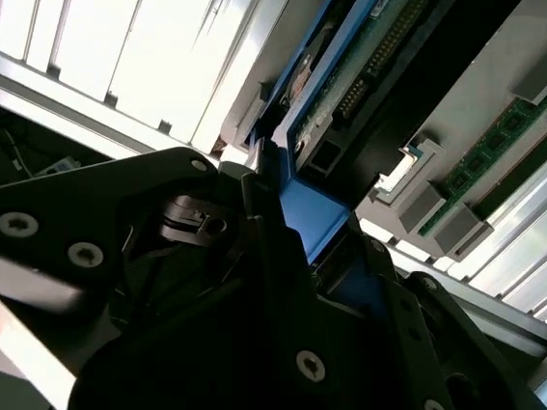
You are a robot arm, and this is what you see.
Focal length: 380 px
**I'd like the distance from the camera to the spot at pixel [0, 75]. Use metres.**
0.249 m.

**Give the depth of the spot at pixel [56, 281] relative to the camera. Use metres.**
0.061 m.

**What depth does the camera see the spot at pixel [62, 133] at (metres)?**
0.267 m.

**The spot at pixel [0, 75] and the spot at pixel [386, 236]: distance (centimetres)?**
30.4 cm.

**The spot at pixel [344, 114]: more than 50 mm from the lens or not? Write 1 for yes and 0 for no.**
1

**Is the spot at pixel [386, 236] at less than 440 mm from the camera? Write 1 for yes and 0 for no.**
1

